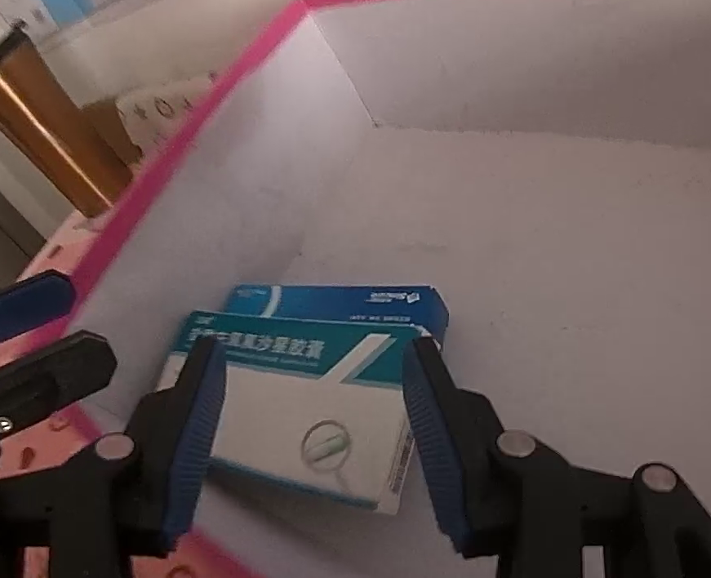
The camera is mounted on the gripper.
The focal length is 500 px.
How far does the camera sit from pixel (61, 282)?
16.3cm.
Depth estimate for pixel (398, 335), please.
17.9cm.
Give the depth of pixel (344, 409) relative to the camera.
17.3cm.
